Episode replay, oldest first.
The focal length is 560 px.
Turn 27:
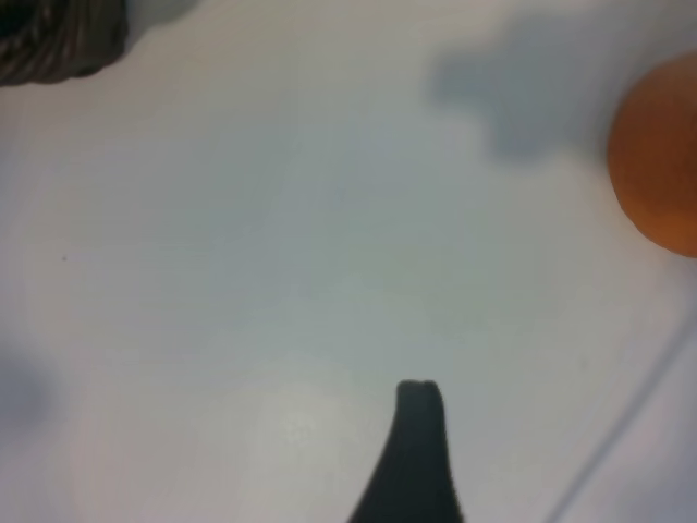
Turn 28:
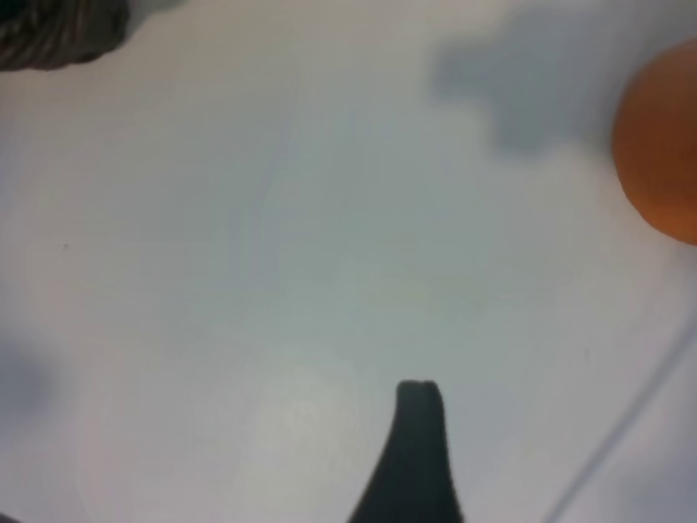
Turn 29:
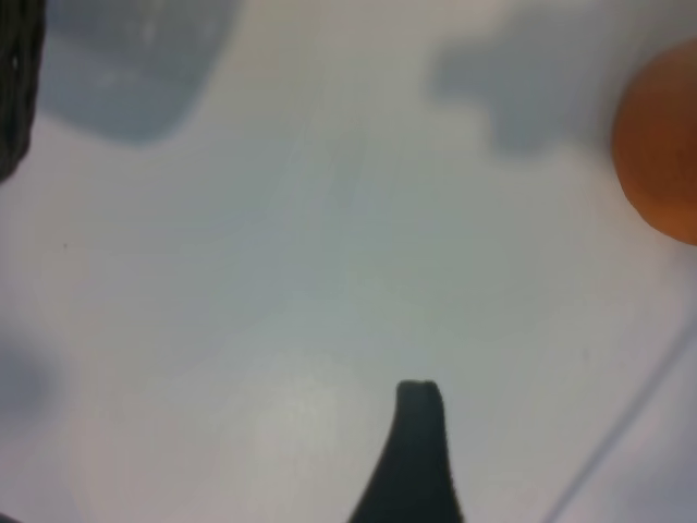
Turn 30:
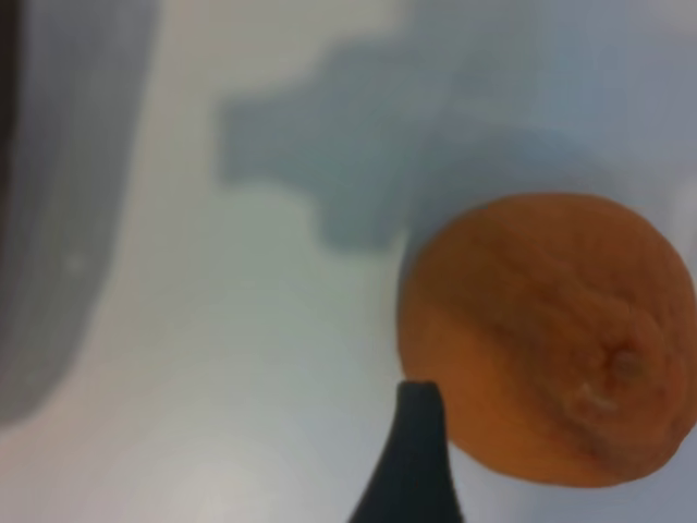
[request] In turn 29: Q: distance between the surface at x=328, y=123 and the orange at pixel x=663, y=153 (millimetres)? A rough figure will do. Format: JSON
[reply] {"estimate_mm": 118}
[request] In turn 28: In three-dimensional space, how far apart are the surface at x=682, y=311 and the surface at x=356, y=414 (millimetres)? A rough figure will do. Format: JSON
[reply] {"estimate_mm": 123}
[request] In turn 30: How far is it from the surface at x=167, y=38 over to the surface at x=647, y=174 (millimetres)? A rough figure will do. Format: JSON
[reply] {"estimate_mm": 127}
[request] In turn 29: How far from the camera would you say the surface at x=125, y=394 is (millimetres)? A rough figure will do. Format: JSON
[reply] {"estimate_mm": 215}
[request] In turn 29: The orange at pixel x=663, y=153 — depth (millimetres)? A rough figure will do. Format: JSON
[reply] {"estimate_mm": 192}
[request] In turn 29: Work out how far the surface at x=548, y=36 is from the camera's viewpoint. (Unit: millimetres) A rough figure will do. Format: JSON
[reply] {"estimate_mm": 207}
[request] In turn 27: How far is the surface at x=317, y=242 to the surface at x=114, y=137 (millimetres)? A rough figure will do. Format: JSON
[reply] {"estimate_mm": 89}
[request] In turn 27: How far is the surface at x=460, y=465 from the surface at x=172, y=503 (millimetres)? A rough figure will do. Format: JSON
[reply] {"estimate_mm": 109}
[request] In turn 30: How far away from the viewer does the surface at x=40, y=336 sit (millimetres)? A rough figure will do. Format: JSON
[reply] {"estimate_mm": 134}
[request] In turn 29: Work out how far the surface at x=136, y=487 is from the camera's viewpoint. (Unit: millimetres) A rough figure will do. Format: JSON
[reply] {"estimate_mm": 214}
